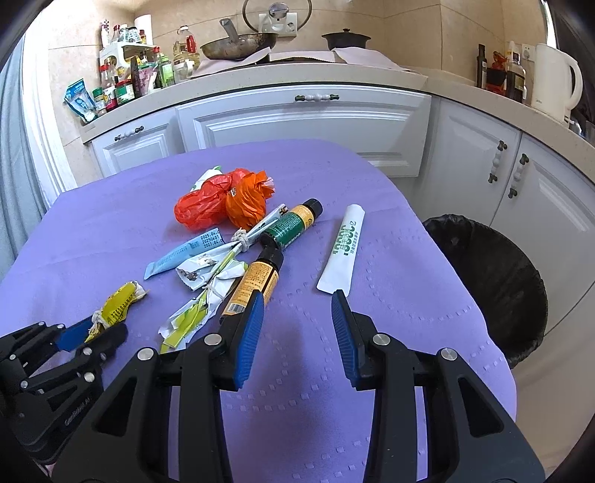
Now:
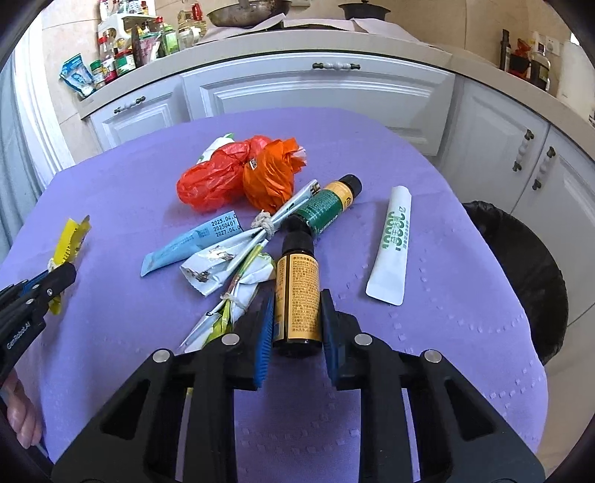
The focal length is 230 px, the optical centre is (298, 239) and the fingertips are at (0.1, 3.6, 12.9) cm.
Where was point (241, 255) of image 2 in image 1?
[222, 260]
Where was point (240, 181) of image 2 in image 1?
[224, 206]
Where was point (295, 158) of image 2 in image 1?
[265, 187]
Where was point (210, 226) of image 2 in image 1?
[200, 240]
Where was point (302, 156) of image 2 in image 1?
[270, 185]
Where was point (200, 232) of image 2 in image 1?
[192, 244]
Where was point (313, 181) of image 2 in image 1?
[282, 205]
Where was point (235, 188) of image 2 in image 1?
[220, 211]
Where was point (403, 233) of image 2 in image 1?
[351, 242]
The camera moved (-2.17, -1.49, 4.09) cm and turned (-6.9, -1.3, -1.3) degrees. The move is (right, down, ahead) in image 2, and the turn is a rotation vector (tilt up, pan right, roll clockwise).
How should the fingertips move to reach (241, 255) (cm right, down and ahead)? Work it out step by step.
Same point in image 1: (222, 260)
Lens distortion: small
Corrected for the turn = (222, 260) rotated by (6.9, 1.3, 1.3) degrees = (228, 231)
Disparity in y = 231 - 255 = -24 px
Pixels from centre = 231 - 239 = -8 px
Depth = (focal length × move down - pixels from centre × move ahead) / disparity = (230 × (-1.49) - (-8) × 4.09) / (-24) = (-342.7 - (-32.72)) / (-24) = -309.98 / (-24) = 12.9 cm
Right of the camera = (x - centre x) × depth / focal length = (241 - 298) × 12.9 / 230 = -3.2 cm
Down from the camera = (y - centre y) × depth / focal length = (255 - 239) × 12.9 / 230 = 0.9 cm
Offset = (right, down, depth) - fingertips = (-3.2, 0.9, 12.9) - (0.1, 3.6, 12.9) = (-3.3, -2.7, 0.0) cm
Between the fingers? no
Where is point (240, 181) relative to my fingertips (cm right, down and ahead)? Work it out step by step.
Same point in image 1: (224, 206)
Lens distortion: too large to triangulate
Depth ≈ 17.0 cm
Right of the camera ≈ -4.5 cm
Down from the camera ≈ -4.5 cm
Offset = (right, down, depth) - fingertips = (-4.5, -4.5, 17.0) - (0.1, 3.6, 12.9) = (-4.6, -8.1, 4.1) cm
Between the fingers? no
